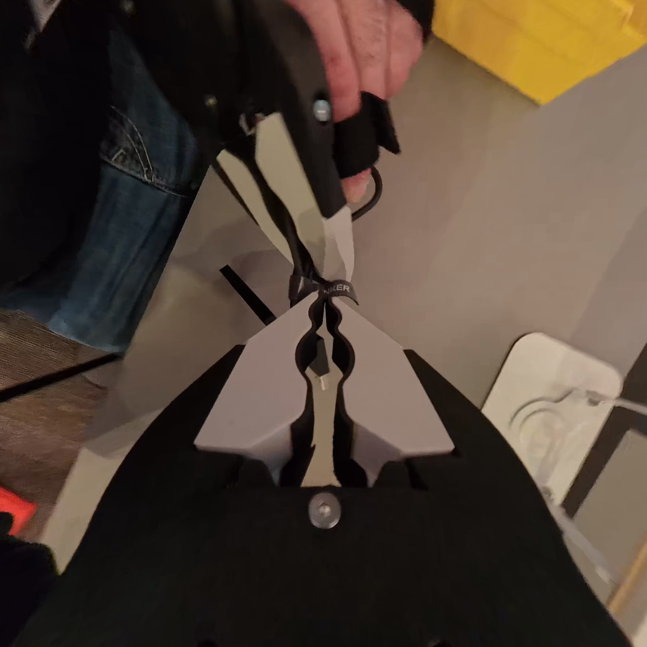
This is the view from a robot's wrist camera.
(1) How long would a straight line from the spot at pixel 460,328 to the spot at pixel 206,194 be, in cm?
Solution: Roughly 32.3 centimeters in a straight line.
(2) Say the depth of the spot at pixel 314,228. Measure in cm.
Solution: About 12.3 centimeters from the camera.
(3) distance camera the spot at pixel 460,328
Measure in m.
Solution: Around 0.329 meters.
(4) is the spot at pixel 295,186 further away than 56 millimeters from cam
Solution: yes
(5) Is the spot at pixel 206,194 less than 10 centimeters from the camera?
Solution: no
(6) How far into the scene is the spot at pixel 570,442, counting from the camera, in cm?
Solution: About 35.9 centimeters.
